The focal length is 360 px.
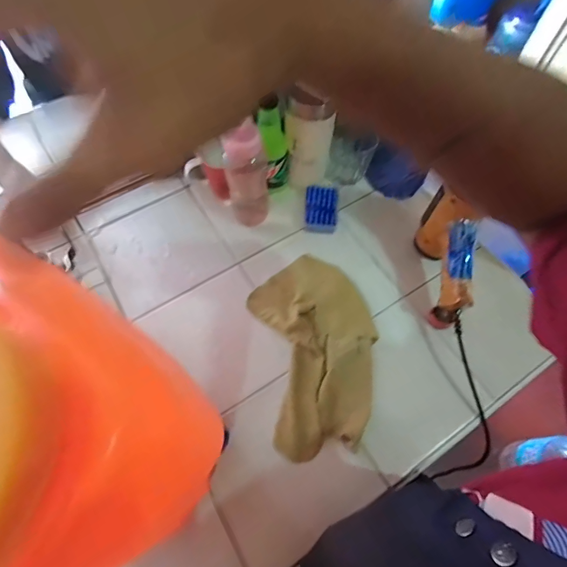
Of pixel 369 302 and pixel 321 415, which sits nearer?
pixel 321 415

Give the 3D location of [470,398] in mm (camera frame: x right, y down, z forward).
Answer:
(274, 168, 533)

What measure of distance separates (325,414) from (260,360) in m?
0.13

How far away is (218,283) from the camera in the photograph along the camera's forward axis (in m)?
0.62

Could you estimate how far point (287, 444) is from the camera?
49.4 centimetres

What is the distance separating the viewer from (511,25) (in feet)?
5.01

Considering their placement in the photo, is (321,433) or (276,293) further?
(276,293)

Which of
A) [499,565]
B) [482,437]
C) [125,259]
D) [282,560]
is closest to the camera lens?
[499,565]

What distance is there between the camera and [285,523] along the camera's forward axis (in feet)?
1.54

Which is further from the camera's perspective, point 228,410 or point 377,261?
point 377,261

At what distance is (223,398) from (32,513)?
16.46 inches

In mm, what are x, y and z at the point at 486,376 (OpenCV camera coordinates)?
(314, 144, 562)

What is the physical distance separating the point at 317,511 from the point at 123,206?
60.2 cm

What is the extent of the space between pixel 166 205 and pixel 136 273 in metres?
0.15

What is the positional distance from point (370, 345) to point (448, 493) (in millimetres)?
247

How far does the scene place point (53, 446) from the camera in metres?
0.14

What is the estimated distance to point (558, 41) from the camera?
4.566ft

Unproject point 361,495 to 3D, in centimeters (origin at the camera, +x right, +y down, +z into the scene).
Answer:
(10.2, 27.9, 47.7)

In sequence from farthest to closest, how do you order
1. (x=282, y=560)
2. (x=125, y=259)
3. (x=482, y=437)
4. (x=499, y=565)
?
(x=125, y=259), (x=482, y=437), (x=282, y=560), (x=499, y=565)

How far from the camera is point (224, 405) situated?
537 millimetres

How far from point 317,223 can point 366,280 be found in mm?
134

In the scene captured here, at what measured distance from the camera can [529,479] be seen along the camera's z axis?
0.848ft

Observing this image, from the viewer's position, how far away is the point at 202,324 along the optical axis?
59.1 centimetres
